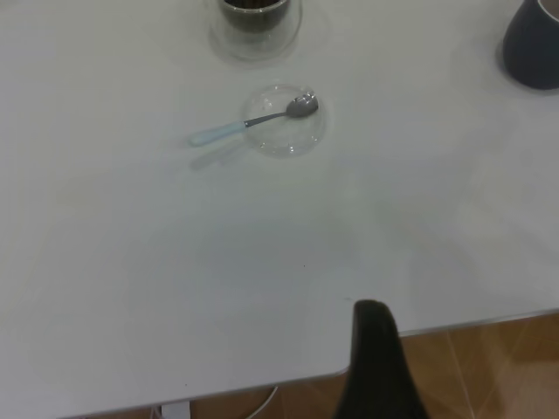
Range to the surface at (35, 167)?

Approx. 53.7 cm

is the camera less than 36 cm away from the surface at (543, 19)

Nope

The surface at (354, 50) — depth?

Approx. 60.3 cm

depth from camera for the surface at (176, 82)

Approx. 58.4 cm

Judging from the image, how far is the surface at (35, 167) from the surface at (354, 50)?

Approx. 36.0 cm

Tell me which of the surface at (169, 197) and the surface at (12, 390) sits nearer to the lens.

The surface at (12, 390)

